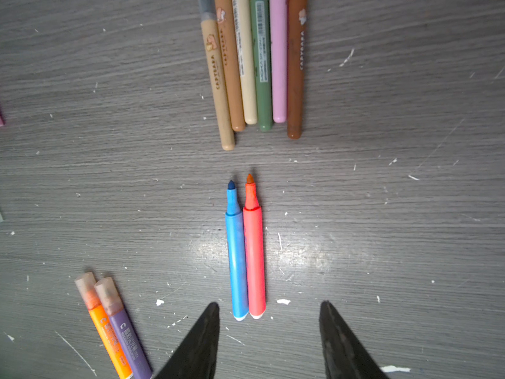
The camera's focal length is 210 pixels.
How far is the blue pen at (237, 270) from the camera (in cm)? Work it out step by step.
Real span ~ 12.1 cm
Edges: (231, 180), (241, 320)
Span in pixels = sqrt((241 - 231)**2 + (320 - 180)**2) = 140 px
Depth = focal length * real span / span in pixels = 210 * 12.1 / 140 = 18.1 cm
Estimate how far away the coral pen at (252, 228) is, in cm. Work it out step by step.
Real span ~ 12.1 cm
Edges: (249, 174), (259, 318)
Span in pixels = sqrt((259 - 249)**2 + (318 - 174)**2) = 144 px
Depth = focal length * real span / span in pixels = 210 * 12.1 / 144 = 17.6 cm
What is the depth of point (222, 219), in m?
0.189
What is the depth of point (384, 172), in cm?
15.3
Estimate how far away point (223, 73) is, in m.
0.148
